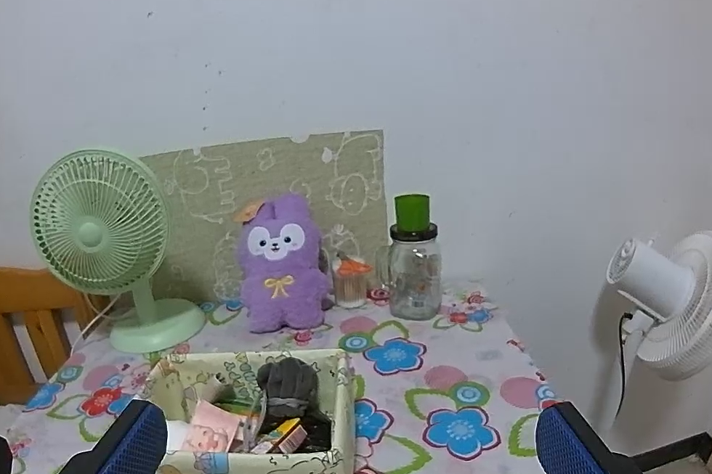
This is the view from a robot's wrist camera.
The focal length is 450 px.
Grasp planning: width of the purple plush toy? No need to be exact. 123 mm.
Give the 3D distance separating the white floor fan at (690,295) and the green desk fan at (97,207). No need to be exact. 940 mm.
